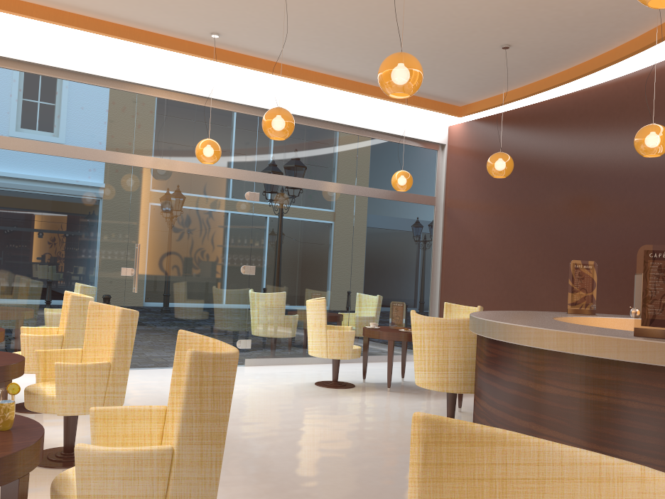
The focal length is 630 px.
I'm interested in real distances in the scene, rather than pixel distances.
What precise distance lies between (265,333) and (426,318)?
12.0 ft

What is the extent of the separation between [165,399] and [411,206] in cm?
528

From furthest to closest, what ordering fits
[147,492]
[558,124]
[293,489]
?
[558,124] > [293,489] > [147,492]

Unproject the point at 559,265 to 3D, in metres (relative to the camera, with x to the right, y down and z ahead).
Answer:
(2.92, 0.21, 8.15)

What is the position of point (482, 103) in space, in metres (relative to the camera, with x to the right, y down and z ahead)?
(2.21, -2.16, 9.39)

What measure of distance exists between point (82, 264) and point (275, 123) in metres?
3.32

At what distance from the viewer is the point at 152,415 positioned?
9.10ft

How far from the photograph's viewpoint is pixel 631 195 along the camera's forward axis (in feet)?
23.6

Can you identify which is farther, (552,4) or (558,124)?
(558,124)

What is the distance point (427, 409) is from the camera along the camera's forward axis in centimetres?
635

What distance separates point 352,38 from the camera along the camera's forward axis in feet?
23.6

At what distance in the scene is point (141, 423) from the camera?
2.76 m

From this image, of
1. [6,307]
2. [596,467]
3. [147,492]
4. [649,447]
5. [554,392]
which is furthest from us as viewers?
[6,307]

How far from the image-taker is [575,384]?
9.62ft

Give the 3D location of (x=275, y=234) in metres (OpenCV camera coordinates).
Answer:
(-0.79, -0.21, 8.73)

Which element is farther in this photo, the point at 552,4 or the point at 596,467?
the point at 552,4

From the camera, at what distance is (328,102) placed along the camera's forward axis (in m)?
9.09

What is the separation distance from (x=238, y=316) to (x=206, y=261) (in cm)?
87

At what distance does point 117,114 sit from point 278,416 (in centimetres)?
429

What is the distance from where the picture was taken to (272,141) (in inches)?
343

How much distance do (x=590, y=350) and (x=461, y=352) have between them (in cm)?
255

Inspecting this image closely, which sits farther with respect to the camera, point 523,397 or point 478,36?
point 478,36

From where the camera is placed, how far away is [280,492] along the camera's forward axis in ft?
12.1
